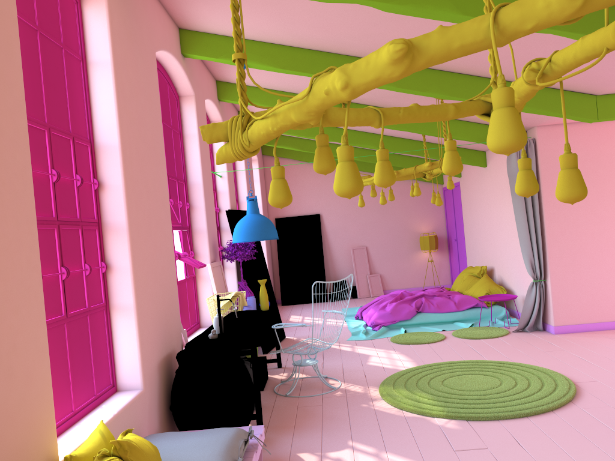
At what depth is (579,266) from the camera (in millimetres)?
7454

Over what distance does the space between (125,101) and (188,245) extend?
258 centimetres

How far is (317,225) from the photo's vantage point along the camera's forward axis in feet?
44.3

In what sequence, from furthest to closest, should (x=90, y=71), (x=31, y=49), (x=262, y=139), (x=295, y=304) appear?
(x=295, y=304) → (x=90, y=71) → (x=31, y=49) → (x=262, y=139)

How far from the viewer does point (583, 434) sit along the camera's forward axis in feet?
13.4

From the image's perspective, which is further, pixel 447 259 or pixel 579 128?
pixel 447 259

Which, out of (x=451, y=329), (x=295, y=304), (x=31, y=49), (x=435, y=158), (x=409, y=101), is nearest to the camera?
(x=31, y=49)

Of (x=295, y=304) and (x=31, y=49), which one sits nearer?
(x=31, y=49)

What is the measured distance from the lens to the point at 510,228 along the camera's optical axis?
29.0 feet

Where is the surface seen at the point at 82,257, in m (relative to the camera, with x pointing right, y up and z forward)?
(-1.49, -0.14, 3.53)

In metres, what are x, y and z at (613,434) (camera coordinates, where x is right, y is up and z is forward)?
(2.31, -1.50, 4.03)

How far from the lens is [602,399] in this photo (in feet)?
15.7

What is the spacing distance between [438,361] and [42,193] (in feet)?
16.6

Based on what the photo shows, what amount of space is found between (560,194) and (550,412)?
3.43 metres

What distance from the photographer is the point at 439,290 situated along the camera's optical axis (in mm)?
10148

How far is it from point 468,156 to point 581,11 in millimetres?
8819

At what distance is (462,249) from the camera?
1215 cm

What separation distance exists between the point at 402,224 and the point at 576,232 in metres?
6.23

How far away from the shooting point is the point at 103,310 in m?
3.81

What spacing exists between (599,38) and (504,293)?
8004 mm

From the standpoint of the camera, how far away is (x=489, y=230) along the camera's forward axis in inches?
394

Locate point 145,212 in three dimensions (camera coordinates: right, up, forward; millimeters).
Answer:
(-1290, 194, 4229)

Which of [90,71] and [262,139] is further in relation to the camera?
[90,71]
